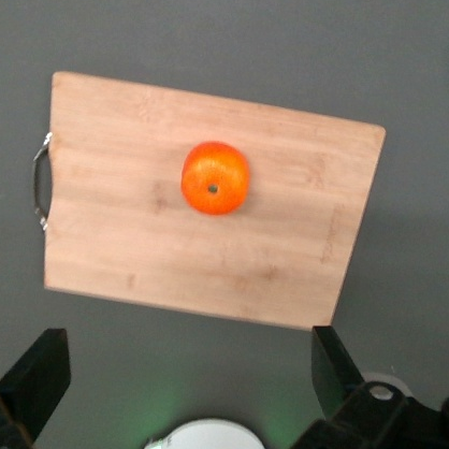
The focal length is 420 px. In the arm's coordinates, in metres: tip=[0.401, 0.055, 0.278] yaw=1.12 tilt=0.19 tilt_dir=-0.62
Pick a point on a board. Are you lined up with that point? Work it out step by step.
Board: pixel (125, 240)
Spot straight below the gripper: (214, 199)
Gap right in the picture: about -0.101 m
Gap up in the picture: about -0.063 m
Picture right, in the arm's axes = (cos(yaw), sin(yaw)) = (cos(1.12), sin(1.12)) = (0.436, 0.900)
Picture up, in the arm's axes = (-sin(yaw), cos(yaw)) = (-0.900, 0.436)
Move = gap right * picture right + gap up * picture up = -0.101 * (0.436, 0.900) + (-0.063) * (-0.900, 0.436) = (0.013, -0.118) m
Goal = tip + move = (0.401, 0.055) + (0.013, -0.118) = (0.414, -0.063) m
Distance to move = sqrt(0.013^2 + (-0.118)^2) = 0.119 m
Lined up (within 0.02 m)? 0.119 >= 0.02, so no
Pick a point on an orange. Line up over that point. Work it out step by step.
Orange: pixel (216, 175)
Spot straight below the gripper: (214, 199)
Gap right in the picture: about 0.003 m
Gap up in the picture: about 0.021 m
Picture right, in the arm's axes = (cos(yaw), sin(yaw)) = (cos(1.12), sin(1.12)) = (0.436, 0.900)
Picture up, in the arm's axes = (-sin(yaw), cos(yaw)) = (-0.900, 0.436)
Move = gap right * picture right + gap up * picture up = 0.003 * (0.436, 0.900) + 0.021 * (-0.900, 0.436) = (-0.018, 0.012) m
Goal = tip + move = (0.401, 0.055) + (-0.018, 0.012) = (0.383, 0.067) m
Distance to move = sqrt((-0.018)^2 + 0.012^2) = 0.022 m
Already lined up (within 0.02 m)? 0.022 >= 0.02, so no
